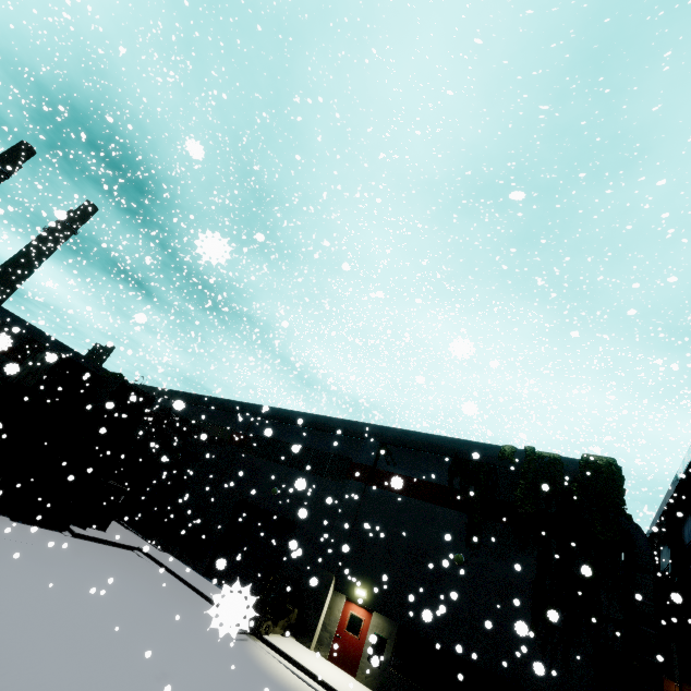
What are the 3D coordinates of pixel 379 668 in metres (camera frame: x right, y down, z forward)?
(1.41, 13.19, 14.04)

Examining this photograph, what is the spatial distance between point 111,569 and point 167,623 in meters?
5.23

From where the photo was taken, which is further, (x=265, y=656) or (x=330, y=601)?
(x=330, y=601)

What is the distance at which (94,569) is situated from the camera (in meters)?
14.8

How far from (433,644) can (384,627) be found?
6.90 ft

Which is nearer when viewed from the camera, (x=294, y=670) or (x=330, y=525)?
(x=294, y=670)

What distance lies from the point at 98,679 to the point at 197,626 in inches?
254

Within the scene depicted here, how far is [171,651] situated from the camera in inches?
422

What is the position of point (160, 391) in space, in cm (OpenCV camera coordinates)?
(-1847, 487, 3498)

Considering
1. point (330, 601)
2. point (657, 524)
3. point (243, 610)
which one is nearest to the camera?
point (243, 610)

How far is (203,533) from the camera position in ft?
72.2

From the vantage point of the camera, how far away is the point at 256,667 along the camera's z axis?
39.8 ft

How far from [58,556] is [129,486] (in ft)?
50.8

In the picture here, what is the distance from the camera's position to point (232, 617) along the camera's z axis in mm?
1286

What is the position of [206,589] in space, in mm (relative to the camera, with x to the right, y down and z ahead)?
(-7178, 12734, 18009)

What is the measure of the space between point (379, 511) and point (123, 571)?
485 inches

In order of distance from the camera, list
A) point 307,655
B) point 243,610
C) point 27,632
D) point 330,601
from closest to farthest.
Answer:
1. point 243,610
2. point 27,632
3. point 307,655
4. point 330,601

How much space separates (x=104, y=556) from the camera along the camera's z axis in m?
17.1

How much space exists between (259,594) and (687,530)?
2869 cm

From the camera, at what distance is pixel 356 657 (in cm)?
1469

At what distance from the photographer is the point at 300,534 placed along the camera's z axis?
62.9ft

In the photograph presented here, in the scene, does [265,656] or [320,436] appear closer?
[265,656]

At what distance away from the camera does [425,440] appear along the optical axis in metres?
18.9
